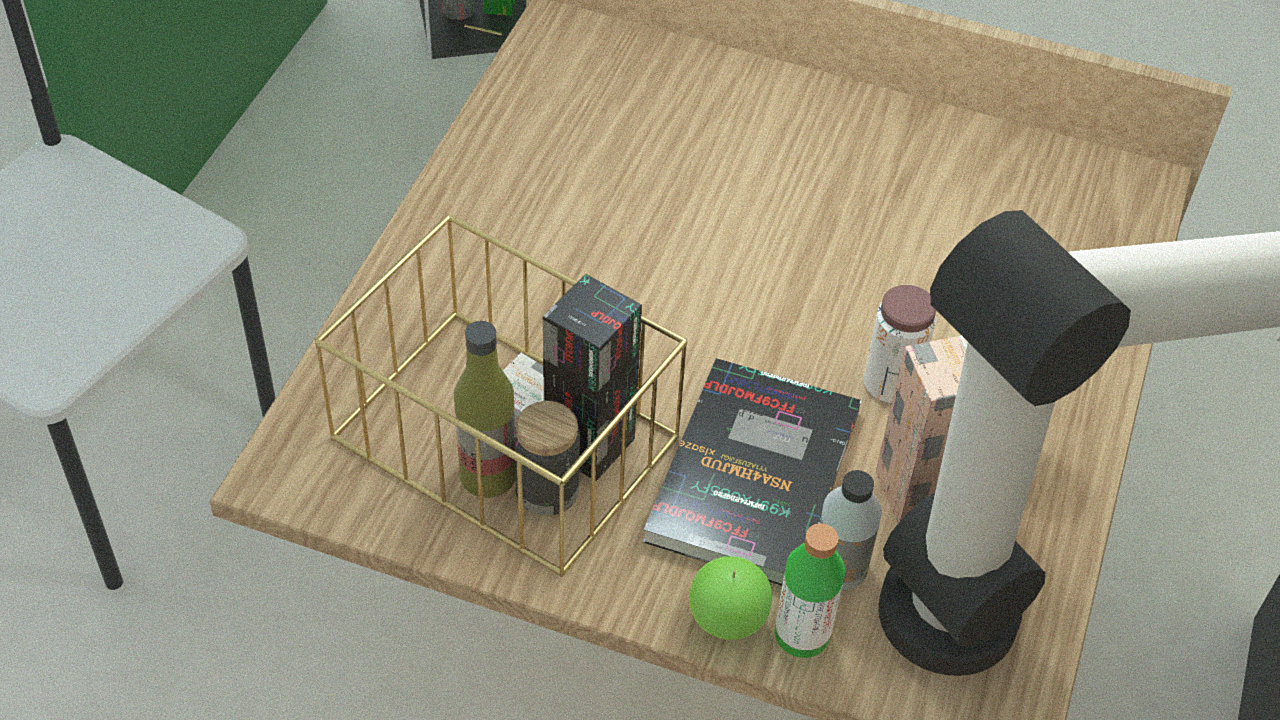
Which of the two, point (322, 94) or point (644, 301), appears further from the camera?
point (322, 94)

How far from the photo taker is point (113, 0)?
2920 millimetres

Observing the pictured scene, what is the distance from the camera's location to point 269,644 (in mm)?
2737

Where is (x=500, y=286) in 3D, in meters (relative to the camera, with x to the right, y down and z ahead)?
(-0.161, -0.085, 2.032)

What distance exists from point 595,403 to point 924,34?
0.740 metres

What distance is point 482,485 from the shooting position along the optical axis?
1.760 metres

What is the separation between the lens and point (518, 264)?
6.742 feet

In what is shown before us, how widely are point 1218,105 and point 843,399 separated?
624 mm

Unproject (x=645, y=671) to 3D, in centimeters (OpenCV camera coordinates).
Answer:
(0.9, 48.3, 273.0)

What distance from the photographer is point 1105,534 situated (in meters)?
1.840

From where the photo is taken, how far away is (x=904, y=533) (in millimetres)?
1681

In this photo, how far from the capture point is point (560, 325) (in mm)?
1707

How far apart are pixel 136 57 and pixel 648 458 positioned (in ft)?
5.274

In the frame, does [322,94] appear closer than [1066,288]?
No

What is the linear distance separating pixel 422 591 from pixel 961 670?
1281mm

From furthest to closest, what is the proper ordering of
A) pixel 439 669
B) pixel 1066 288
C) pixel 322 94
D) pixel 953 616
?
pixel 322 94, pixel 439 669, pixel 953 616, pixel 1066 288

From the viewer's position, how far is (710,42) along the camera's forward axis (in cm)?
232.1
